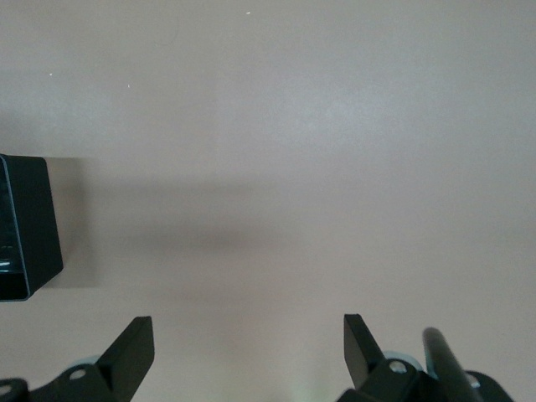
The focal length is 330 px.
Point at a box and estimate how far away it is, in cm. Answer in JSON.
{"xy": [26, 226], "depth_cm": 52.4}
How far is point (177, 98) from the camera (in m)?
0.57
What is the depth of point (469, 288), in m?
0.62
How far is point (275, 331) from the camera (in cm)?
65.0
